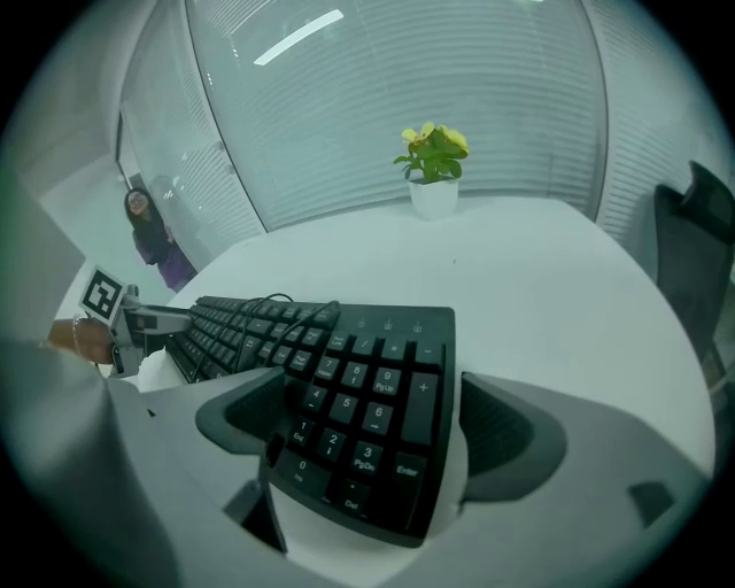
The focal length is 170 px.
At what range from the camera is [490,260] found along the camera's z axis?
196 mm

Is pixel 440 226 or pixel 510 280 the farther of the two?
pixel 440 226

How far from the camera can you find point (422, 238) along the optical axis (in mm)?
272

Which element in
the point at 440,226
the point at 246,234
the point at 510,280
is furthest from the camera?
the point at 246,234

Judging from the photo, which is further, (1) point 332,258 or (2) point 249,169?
(2) point 249,169

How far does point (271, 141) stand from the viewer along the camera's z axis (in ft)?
1.23

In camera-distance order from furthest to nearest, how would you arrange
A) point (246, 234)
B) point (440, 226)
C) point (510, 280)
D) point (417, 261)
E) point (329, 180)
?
1. point (246, 234)
2. point (329, 180)
3. point (440, 226)
4. point (417, 261)
5. point (510, 280)

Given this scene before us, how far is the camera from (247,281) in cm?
34.7

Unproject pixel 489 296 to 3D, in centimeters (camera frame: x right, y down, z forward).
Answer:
(12.8, 0.7, 16.0)

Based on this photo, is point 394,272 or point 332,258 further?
point 332,258

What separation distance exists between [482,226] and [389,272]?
7.38 inches

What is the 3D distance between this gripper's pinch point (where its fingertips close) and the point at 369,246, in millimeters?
229

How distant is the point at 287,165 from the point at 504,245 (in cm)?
57.3

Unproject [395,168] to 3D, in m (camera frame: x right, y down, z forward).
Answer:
(0.071, -0.306, 0.379)

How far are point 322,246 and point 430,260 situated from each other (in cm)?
21.7

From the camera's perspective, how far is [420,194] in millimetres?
290

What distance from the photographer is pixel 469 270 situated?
19.4cm

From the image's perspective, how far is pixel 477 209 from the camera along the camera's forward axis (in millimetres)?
300

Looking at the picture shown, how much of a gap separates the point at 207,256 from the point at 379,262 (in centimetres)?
121.0

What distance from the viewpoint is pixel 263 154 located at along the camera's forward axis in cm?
40.4

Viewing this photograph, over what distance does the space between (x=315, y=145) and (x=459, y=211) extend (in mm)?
403

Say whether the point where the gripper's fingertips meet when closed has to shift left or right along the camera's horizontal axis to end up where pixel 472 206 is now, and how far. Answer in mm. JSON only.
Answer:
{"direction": "right", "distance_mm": 230}

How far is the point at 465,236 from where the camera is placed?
0.25 meters

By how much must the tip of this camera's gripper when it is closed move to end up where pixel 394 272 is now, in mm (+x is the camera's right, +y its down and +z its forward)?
(43, -77, 121)

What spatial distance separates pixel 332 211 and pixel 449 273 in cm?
43.1

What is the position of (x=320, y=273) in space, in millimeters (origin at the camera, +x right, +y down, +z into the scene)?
(-75, -27, 274)
